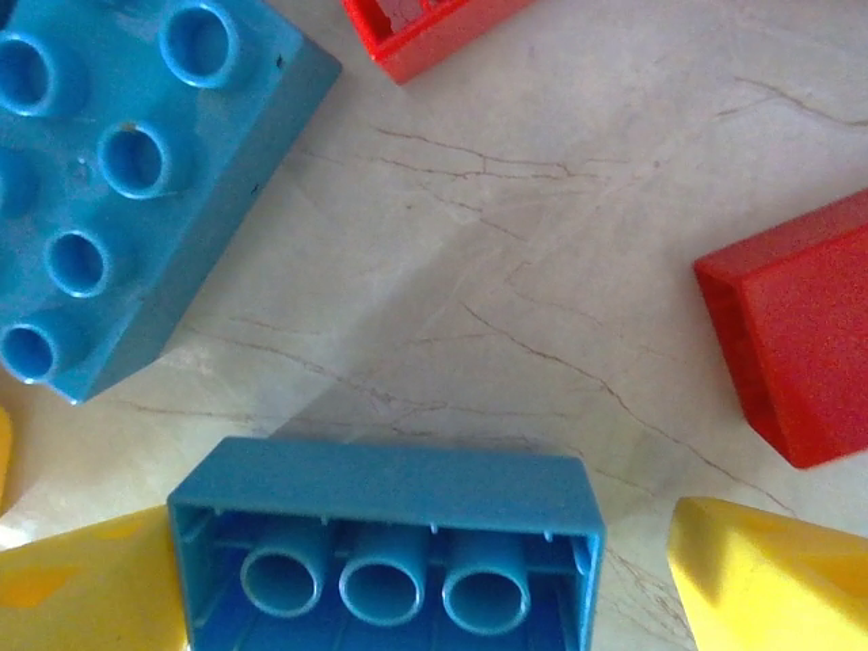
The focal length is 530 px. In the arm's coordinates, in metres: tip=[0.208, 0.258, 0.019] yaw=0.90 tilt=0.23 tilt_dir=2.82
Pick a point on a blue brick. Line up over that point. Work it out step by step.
Blue brick: pixel (387, 535)
Where the gripper would land: (436, 528)
Error right in the image ≈ -0.007 m
Error up in the image ≈ 0.007 m
Image right, in the arm's axes = (cos(yaw), sin(yaw)) = (cos(0.90), sin(0.90)) = (0.622, 0.783)
Image up, in the arm's axes = (-sin(yaw), cos(yaw)) = (-0.783, 0.622)
Move = error right × image right + error up × image up = -0.007 × (0.622, 0.783) + 0.007 × (-0.783, 0.622) = (-0.010, -0.001) m
Goal = tip + move = (0.208, 0.258) + (-0.010, -0.001) = (0.198, 0.257) m
Distance to move = √((-0.010)² + (-0.001)²) = 0.010 m
Already lined up (within 0.02 m)? 0.010 < 0.02, so yes
